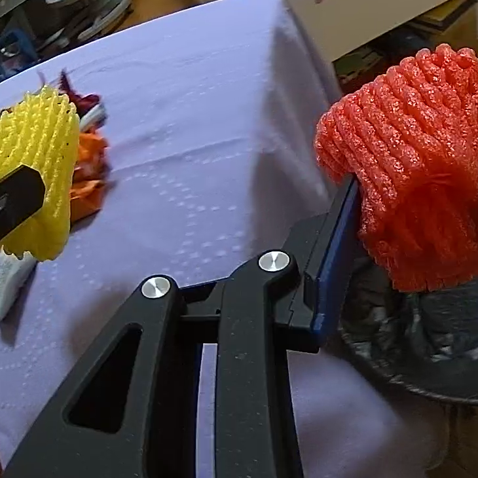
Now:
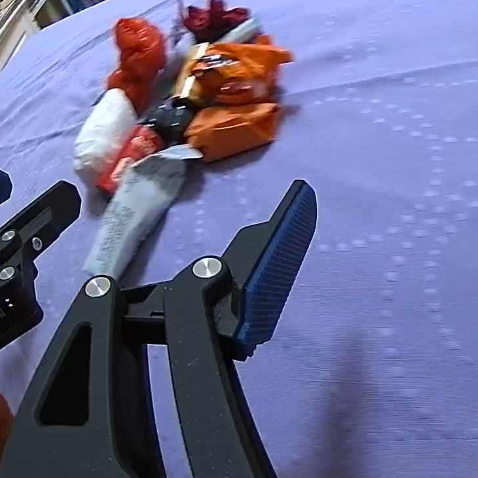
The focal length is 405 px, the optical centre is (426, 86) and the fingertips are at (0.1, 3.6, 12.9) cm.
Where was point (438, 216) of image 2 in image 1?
[183, 269]
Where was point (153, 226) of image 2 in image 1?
[26, 278]
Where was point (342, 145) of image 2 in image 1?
[137, 214]
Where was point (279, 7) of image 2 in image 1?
[125, 91]
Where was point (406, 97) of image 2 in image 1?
[183, 173]
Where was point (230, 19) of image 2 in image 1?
[83, 106]
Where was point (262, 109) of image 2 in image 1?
[90, 185]
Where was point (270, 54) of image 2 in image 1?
[92, 141]
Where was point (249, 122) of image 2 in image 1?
[80, 195]
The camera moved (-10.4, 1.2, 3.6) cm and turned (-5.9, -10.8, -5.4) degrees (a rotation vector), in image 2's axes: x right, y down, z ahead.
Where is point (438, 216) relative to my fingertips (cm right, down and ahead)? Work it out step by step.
Same point in image 1: (183, 269)
Lens distortion: too large to triangulate
Depth by eye ≈ 16.0 cm
Right of the camera ≈ 0.5 cm
Down from the camera ≈ 5.3 cm
From the fingertips = (right, down, depth) - fingertips = (0.5, 5.3, 16.0) - (0.1, 3.6, 12.9) = (0.4, 1.7, 3.1) cm
Between the fingers? no
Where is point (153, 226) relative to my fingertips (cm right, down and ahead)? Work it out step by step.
Same point in image 1: (26, 278)
Lens distortion: too large to triangulate
Depth by eye ≈ 17.0 cm
Right of the camera ≈ -14.6 cm
Down from the camera ≈ 7.5 cm
From the fingertips = (right, down, depth) - fingertips = (-14.6, 7.5, 17.0) - (0.1, 3.6, 12.9) = (-14.7, 3.9, 4.1) cm
Between the fingers? no
